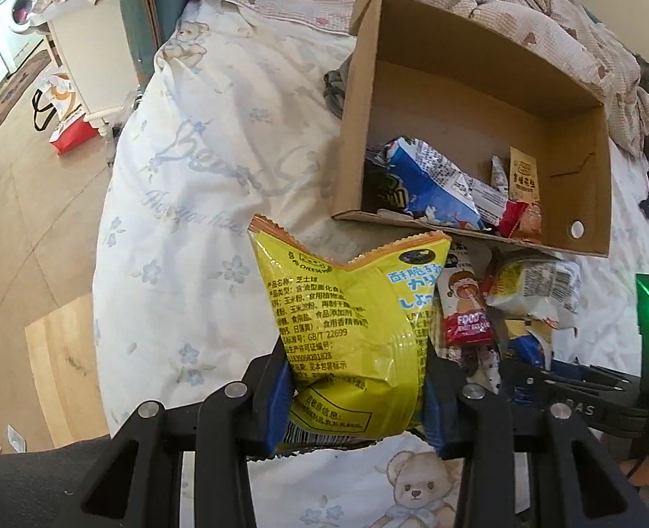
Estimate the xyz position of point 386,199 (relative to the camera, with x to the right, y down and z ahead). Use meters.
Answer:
(0.043, -0.045, 0.207)

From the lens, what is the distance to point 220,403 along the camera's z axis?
0.07 metres

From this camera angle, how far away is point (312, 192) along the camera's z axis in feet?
0.86

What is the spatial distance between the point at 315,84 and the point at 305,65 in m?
0.04

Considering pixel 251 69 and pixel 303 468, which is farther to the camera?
pixel 251 69

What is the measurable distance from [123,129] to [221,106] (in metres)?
0.14

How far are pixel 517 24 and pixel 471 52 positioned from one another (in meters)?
0.29

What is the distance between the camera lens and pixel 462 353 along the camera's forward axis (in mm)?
224

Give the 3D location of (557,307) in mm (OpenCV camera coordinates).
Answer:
(186, 36, 189)

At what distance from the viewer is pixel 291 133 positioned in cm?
29.0

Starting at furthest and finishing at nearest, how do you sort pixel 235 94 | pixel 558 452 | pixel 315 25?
1. pixel 315 25
2. pixel 235 94
3. pixel 558 452

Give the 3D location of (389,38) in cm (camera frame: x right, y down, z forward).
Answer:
(5.4, -20.8, 21.8)

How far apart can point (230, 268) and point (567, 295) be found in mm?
271

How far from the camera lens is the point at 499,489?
3.9 cm

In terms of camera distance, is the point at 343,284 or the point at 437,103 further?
the point at 437,103

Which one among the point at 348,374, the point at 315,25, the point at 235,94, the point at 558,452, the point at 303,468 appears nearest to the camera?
the point at 558,452

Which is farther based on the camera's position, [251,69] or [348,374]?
[251,69]

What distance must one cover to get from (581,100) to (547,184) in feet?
0.40

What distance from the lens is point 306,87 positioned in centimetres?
32.0

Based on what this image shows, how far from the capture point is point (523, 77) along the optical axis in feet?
0.71

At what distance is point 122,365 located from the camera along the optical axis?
192 millimetres

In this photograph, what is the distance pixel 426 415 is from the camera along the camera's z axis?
78mm
